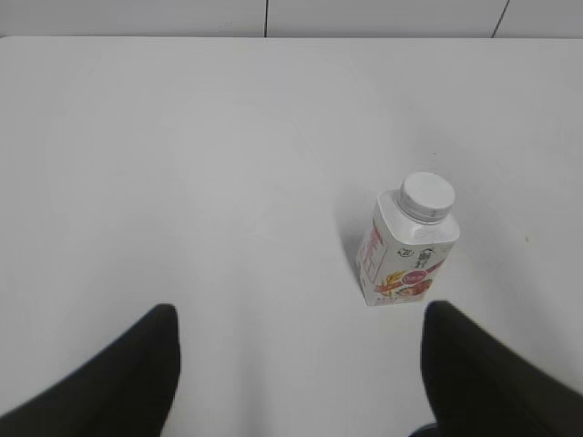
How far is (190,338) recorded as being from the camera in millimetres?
327

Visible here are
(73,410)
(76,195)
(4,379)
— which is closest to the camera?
(73,410)

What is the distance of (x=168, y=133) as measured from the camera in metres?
0.482

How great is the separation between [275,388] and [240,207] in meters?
0.170

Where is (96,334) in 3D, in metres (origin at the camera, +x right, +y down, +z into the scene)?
(-0.143, 0.093, 0.324)

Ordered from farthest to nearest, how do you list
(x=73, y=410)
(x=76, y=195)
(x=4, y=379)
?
1. (x=76, y=195)
2. (x=4, y=379)
3. (x=73, y=410)

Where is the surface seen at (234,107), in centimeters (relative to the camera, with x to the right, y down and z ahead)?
(-7.0, -11.5, 52.2)

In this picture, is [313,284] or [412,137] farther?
[412,137]

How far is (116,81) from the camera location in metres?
0.539

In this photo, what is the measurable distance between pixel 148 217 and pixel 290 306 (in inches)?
6.04

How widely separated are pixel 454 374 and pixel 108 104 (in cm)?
50.2

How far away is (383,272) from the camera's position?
12.64 inches

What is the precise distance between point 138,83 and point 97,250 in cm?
25.1

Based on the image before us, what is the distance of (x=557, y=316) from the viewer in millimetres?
361

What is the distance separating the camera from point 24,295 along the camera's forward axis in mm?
341

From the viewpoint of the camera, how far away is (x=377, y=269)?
0.322 m

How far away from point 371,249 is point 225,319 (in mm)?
121

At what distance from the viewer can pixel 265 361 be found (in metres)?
0.318

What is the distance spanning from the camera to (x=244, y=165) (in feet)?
1.498

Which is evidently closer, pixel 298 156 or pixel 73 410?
pixel 73 410

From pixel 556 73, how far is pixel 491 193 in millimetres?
297

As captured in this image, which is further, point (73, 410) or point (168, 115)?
point (168, 115)

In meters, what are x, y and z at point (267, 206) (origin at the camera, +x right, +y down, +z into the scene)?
(-0.025, 0.000, 0.419)
